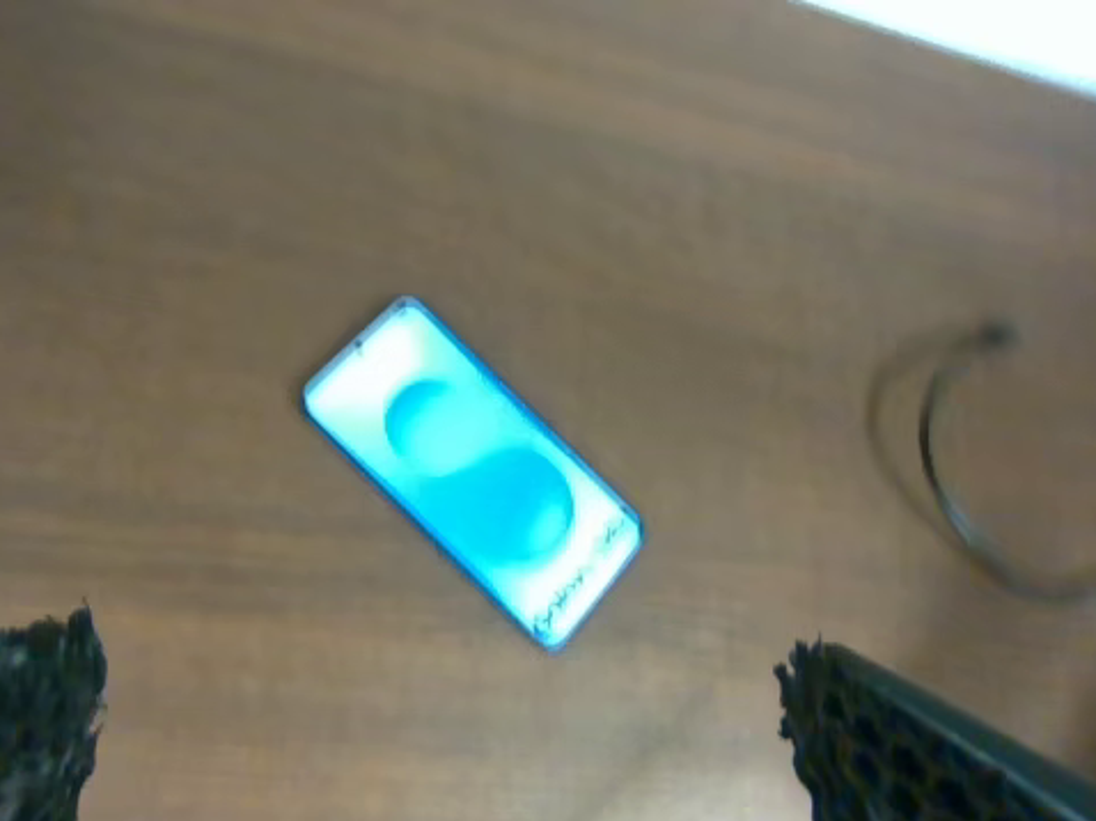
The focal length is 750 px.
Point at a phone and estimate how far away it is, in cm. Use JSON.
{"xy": [471, 473], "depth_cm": 33.6}
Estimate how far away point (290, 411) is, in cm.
33.1
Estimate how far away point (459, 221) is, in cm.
38.0
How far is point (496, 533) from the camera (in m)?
0.332
